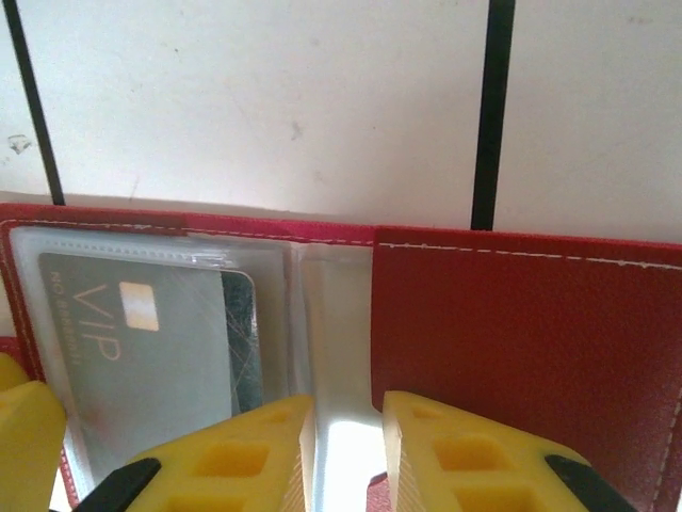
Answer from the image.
For alignment with the card at pixel (x=139, y=352), the direction of travel is left.
In this image, the depth of the card at pixel (x=139, y=352) is roughly 0.099 meters.
